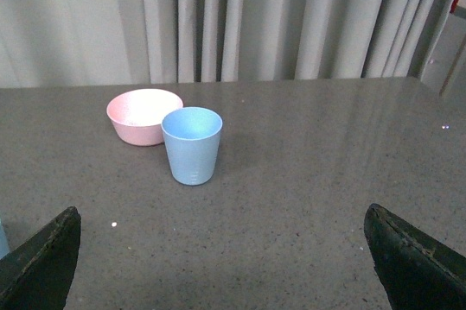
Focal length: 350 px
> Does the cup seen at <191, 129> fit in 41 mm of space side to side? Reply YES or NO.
NO.
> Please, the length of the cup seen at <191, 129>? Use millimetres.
Around 103 mm long.
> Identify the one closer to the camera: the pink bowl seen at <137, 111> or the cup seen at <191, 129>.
Should be the cup.
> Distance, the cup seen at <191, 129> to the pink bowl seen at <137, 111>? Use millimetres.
Best guess: 151 mm.
